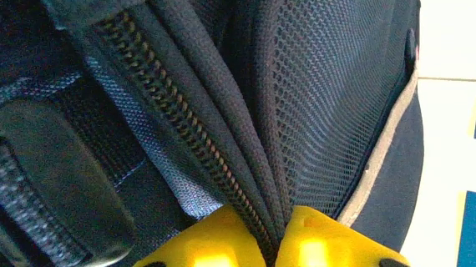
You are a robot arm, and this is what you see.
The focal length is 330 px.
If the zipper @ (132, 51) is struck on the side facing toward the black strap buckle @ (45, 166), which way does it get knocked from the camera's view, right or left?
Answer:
right
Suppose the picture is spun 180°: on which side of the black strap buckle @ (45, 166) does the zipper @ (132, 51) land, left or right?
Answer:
left
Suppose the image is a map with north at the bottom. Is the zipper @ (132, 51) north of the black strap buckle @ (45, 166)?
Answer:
no
